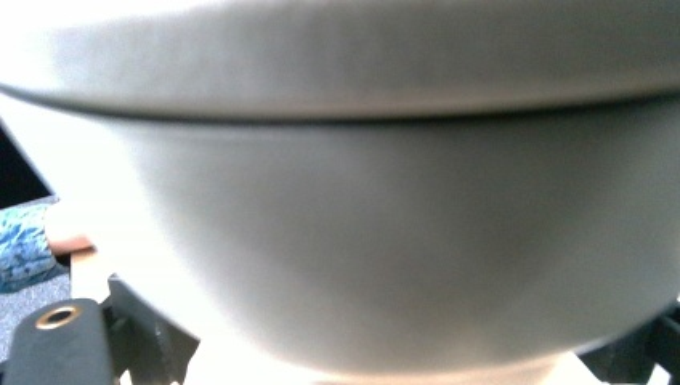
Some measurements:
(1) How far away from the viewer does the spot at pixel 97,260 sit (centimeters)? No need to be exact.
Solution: 37 cm
